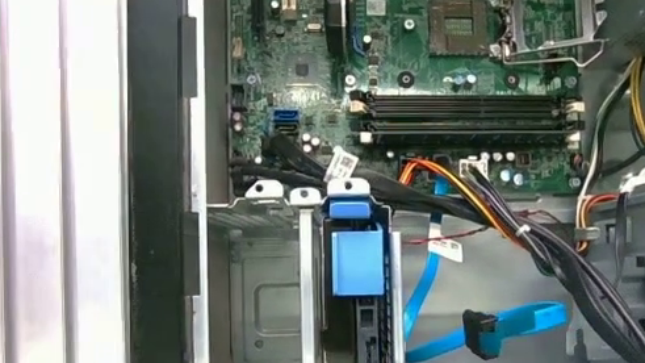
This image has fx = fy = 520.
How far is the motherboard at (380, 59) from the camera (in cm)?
35.2
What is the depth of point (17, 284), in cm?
35.6
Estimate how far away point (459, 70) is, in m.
0.365
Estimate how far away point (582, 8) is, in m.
0.350
